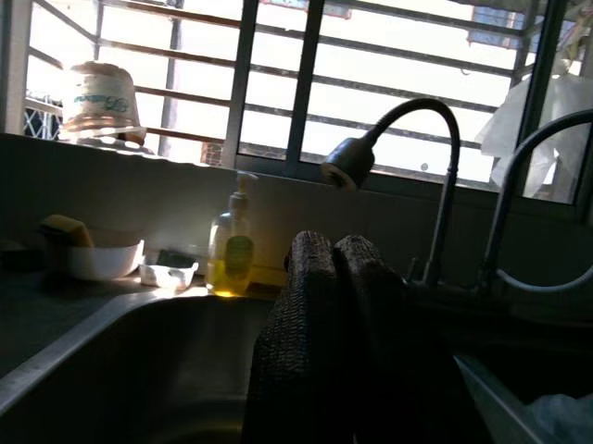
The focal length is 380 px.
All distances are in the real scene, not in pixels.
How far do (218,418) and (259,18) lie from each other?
0.686 meters

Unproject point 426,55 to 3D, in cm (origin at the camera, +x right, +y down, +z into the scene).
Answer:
(25.3, -32.2, 74.3)

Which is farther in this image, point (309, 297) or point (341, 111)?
point (341, 111)

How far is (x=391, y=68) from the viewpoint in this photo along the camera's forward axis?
73.6 cm

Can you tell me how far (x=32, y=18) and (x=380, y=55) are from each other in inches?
26.22

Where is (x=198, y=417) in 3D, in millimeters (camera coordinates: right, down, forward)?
(-144, 289, 539)

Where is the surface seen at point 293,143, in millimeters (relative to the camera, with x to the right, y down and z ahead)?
(-10, -138, 702)

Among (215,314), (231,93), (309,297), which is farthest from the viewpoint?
(231,93)

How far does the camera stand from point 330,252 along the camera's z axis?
3.61 inches

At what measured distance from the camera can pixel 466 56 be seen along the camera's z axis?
0.742 metres

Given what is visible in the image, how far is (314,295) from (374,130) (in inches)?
15.17

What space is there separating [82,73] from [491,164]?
31.84 inches

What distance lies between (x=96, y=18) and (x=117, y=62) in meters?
0.091

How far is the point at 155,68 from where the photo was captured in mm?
742

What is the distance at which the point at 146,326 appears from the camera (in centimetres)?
48.8

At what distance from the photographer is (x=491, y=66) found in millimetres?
742

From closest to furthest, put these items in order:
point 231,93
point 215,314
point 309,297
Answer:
point 309,297, point 215,314, point 231,93

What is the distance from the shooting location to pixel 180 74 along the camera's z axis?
73.9 cm

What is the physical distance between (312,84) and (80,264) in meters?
0.498

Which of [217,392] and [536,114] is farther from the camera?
[536,114]

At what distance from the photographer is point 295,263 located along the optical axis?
0.284ft

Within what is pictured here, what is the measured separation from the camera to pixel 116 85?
2.345 feet

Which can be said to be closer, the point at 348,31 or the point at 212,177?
the point at 212,177
